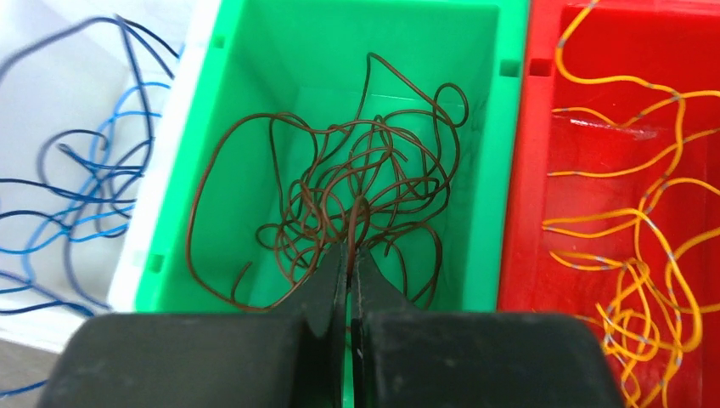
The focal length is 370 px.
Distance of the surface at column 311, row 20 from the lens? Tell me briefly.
The surface at column 311, row 20 lies at roughly 151mm from the camera.

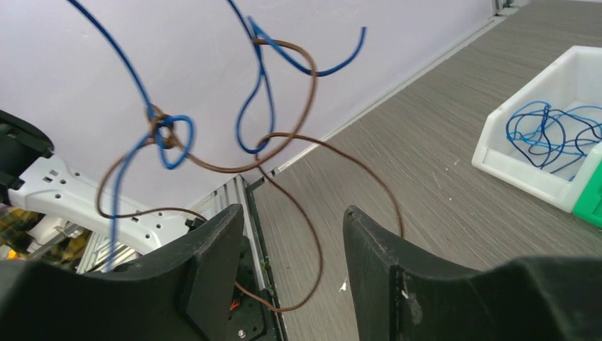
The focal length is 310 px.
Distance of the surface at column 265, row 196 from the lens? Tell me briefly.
The surface at column 265, row 196 lies at roughly 651mm from the camera.

